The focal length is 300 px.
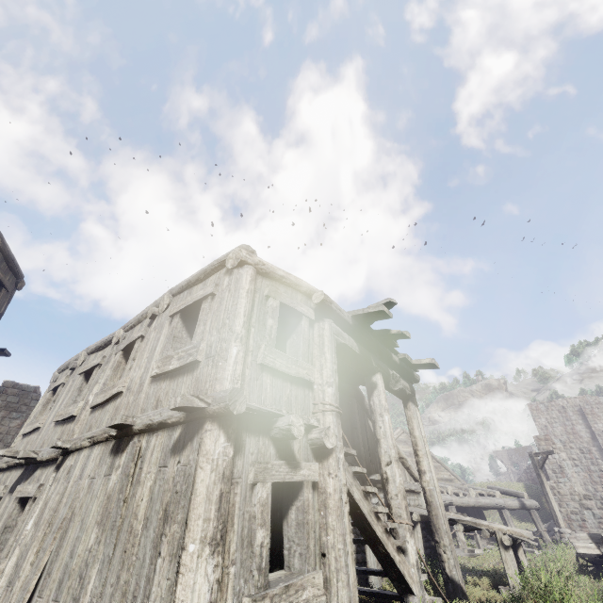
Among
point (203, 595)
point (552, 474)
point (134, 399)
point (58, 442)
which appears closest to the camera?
point (203, 595)

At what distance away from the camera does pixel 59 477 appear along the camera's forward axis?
545 cm

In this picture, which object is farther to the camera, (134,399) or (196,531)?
(134,399)

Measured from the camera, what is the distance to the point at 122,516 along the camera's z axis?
3.69 metres

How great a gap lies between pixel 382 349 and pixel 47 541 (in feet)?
23.2

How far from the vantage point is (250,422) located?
396 cm

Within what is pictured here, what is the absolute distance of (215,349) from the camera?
430 cm

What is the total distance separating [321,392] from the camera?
5.36m

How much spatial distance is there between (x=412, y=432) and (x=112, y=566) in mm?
7255

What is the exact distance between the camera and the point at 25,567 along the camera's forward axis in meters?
4.39

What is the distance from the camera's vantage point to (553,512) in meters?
15.9

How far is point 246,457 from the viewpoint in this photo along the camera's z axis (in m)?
3.70

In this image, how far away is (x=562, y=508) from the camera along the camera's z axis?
754 inches

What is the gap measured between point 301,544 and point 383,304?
4.68 meters

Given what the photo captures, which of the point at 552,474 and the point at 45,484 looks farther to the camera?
the point at 552,474

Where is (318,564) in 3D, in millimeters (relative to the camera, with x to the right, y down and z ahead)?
(231, 3489, 3994)

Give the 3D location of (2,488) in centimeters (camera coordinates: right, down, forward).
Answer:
(-696, 435, 702)

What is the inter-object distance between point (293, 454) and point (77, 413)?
17.5 feet

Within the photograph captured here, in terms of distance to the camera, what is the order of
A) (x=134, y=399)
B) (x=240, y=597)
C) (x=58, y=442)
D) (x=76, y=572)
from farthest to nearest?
(x=58, y=442) > (x=134, y=399) > (x=76, y=572) > (x=240, y=597)

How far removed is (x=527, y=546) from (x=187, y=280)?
2354 cm

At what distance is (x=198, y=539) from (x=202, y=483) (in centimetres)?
46

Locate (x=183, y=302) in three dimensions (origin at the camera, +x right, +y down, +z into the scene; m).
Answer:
(-2.19, 0.03, 5.58)

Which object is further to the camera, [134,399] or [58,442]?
[58,442]
